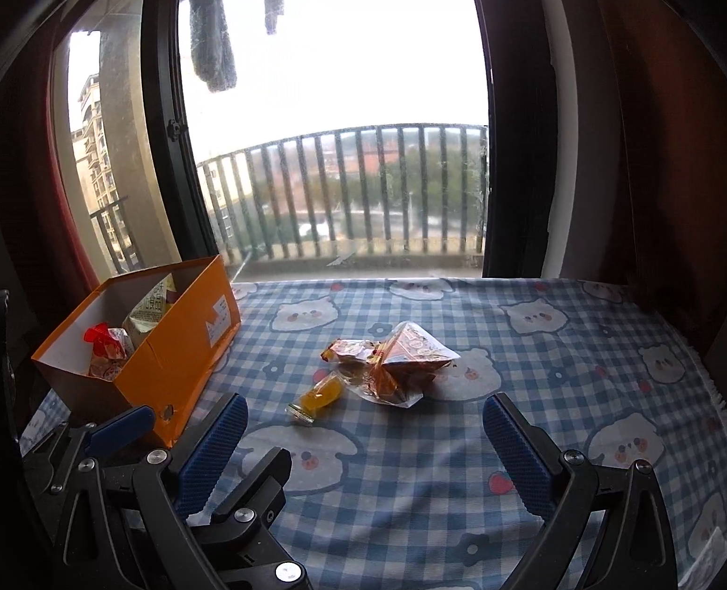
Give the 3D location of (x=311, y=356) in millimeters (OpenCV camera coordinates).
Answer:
(-64, 75, 348)

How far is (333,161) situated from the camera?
0.594 m

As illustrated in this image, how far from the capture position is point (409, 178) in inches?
23.30

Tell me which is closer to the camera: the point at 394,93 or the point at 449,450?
the point at 449,450

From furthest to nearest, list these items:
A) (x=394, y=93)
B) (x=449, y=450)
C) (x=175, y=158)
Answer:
1. (x=175, y=158)
2. (x=394, y=93)
3. (x=449, y=450)

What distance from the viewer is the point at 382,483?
0.203 metres

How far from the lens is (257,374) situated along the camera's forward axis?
32.8 centimetres

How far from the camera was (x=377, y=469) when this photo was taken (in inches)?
8.48

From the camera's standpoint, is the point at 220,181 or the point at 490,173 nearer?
the point at 490,173

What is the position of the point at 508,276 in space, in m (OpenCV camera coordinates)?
(0.336, -0.046, 0.611)

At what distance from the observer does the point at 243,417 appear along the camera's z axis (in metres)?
0.103

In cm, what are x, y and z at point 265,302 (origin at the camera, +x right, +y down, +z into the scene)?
(-16.3, 1.2, 46.6)

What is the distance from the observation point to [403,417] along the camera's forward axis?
260 millimetres

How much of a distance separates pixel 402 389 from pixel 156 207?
8.741 feet

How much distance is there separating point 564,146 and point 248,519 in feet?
2.015

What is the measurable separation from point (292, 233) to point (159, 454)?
27.03 inches

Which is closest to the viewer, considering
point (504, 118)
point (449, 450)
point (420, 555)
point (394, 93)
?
point (420, 555)

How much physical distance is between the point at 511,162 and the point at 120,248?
9.723ft

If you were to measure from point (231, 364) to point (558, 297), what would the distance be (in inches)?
19.59

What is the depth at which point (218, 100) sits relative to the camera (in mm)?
518

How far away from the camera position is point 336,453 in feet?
0.762

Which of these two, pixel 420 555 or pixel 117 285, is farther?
pixel 117 285

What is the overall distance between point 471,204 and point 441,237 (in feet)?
0.352
